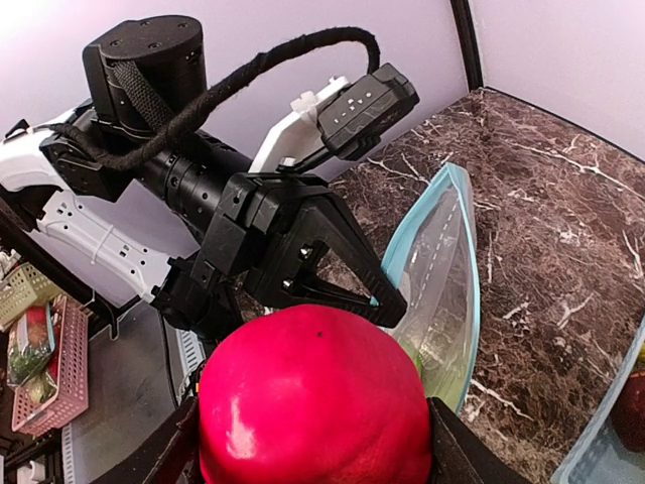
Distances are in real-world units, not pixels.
A straight line from the spot at [462, 68] to the spot at [186, 173] would be 77.3 cm long.
Of the two, the spot at [163, 224] and the spot at [186, 173], the one nearest the camera is the spot at [186, 173].
The camera sees the spot at [481, 25] at a depth of 60.1 cm.
Measured from the camera, the spot at [218, 79] is 51.9 cm away.
The distance between the lens and the spot at [462, 68] is 70.8 cm.
The spot at [513, 332] appears at a camera distance of 35.8 cm.
The spot at [436, 19] sits 61.6 cm from the camera.
